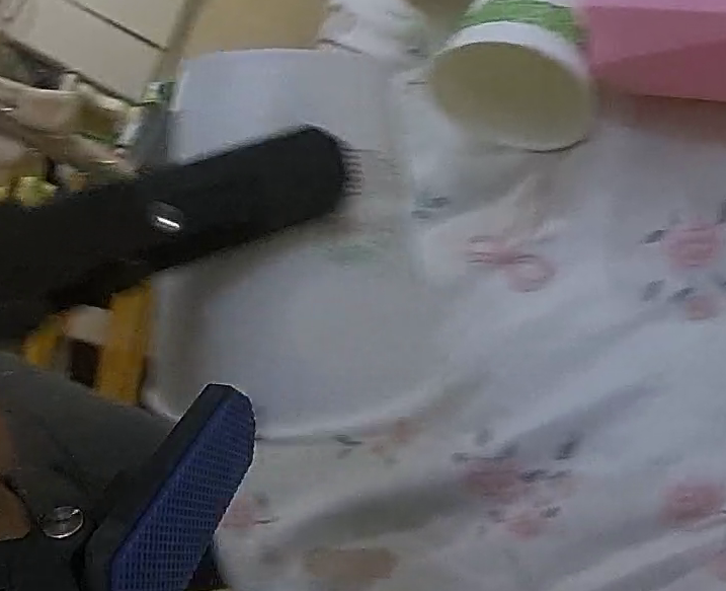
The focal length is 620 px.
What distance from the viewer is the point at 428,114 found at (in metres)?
0.34

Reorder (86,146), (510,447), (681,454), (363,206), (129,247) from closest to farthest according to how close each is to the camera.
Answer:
1. (129,247)
2. (363,206)
3. (681,454)
4. (510,447)
5. (86,146)

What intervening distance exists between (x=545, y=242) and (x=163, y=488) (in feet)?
0.68

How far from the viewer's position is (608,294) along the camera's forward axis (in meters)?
0.23

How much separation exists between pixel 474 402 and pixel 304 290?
153 mm

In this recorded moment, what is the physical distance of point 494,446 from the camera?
0.803ft

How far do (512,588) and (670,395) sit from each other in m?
0.10

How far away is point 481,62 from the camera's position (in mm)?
235

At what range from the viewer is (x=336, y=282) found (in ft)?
0.41

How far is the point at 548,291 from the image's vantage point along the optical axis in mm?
251

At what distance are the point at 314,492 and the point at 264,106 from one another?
0.22 meters

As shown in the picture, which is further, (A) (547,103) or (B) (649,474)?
(A) (547,103)

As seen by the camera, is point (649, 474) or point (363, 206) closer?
point (363, 206)

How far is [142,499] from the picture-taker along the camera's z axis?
0.286ft

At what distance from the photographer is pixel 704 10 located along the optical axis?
17.0cm

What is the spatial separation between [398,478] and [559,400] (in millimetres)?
83

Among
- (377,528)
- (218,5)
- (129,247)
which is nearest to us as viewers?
(129,247)

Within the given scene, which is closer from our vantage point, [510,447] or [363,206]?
[363,206]

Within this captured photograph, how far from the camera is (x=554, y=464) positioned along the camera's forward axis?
226mm

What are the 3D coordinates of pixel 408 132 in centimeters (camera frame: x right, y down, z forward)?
(2.5, -9.2, 34.6)

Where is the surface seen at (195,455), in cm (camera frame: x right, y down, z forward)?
(-2.8, 2.7, 9.9)

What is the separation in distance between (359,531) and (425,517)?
3.8cm

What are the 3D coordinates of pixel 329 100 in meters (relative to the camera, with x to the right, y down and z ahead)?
(-0.008, -0.040, 0.126)
